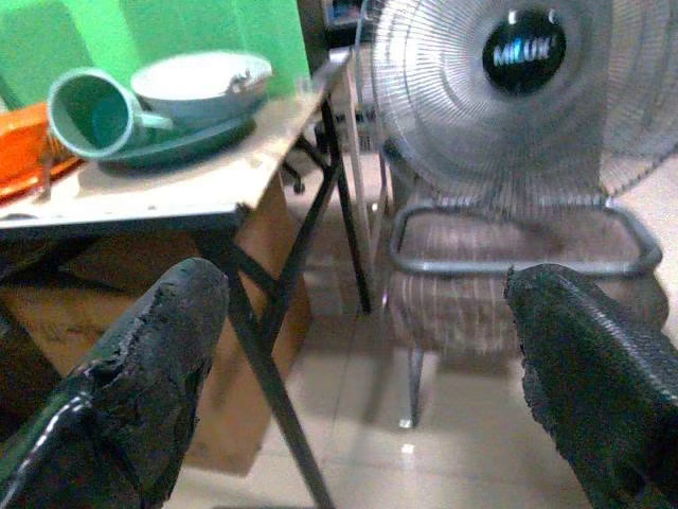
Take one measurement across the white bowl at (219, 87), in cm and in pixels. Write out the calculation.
True size: about 13.3 cm
Edge pixels: (139, 97), (266, 82)
Apparent size = sqrt((266 - 139)^2 + (97 - 82)^2) = 128 px
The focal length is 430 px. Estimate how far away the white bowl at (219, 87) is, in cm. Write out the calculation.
Distance from the camera = focal length * true size / apparent size = 430 * 13.3 / 128 = 44.7 cm
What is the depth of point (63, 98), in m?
0.429
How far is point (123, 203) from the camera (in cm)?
38.9
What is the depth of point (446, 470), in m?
0.792
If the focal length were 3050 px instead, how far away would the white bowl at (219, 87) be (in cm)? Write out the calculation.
Distance from the camera = focal length * true size / apparent size = 3050 * 13.3 / 128 = 316.9 cm
